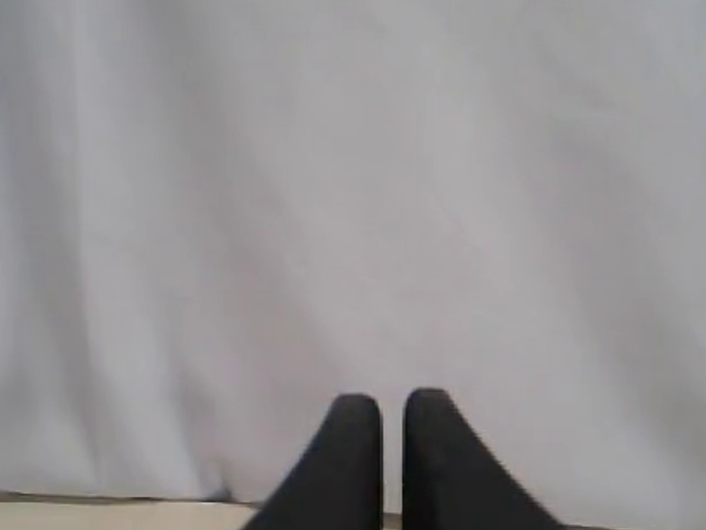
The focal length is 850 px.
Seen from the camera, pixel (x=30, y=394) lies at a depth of eighty-three centimetres.
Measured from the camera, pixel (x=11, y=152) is seventy-six centimetres away.
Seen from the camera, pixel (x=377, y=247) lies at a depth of seventy-one centimetres.
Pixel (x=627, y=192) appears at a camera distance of sixty-six centimetres.
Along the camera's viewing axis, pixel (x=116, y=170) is seventy-four centimetres out.
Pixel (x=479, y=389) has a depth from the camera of seventy-two centimetres.
